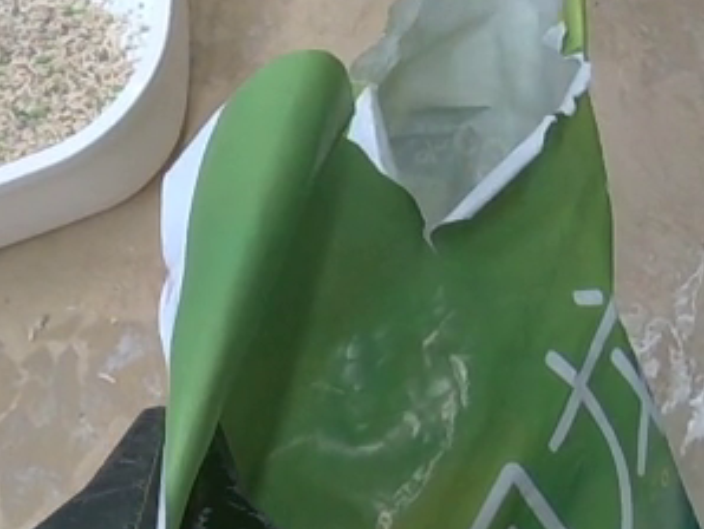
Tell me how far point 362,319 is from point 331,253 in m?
0.01

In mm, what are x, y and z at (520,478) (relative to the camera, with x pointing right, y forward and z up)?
(28, 161, -37)

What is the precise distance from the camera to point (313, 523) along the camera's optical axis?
0.14 meters

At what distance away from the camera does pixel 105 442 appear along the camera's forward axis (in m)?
0.38

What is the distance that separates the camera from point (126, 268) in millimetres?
416

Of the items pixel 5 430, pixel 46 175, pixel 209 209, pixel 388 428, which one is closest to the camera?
pixel 209 209

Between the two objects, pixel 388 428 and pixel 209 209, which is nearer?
pixel 209 209

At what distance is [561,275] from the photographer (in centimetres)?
17.3

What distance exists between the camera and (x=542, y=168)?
6.87 inches

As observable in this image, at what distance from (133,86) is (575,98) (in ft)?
0.72

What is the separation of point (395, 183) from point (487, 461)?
49 mm

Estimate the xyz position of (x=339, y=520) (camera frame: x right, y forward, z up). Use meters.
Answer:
(-0.002, 0.140, -0.039)

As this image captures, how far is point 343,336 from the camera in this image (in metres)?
0.15

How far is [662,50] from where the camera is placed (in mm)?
399

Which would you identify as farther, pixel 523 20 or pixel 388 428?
pixel 523 20

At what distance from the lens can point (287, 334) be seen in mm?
136

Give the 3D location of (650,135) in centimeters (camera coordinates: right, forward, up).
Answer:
(11.7, 38.4, 5.1)

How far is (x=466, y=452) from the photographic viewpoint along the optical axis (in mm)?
154

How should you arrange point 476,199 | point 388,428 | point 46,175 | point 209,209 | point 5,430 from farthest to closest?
1. point 5,430
2. point 46,175
3. point 476,199
4. point 388,428
5. point 209,209

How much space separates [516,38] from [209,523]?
0.12m

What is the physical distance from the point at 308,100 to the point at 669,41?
319 mm

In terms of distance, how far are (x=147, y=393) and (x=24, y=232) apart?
0.10m
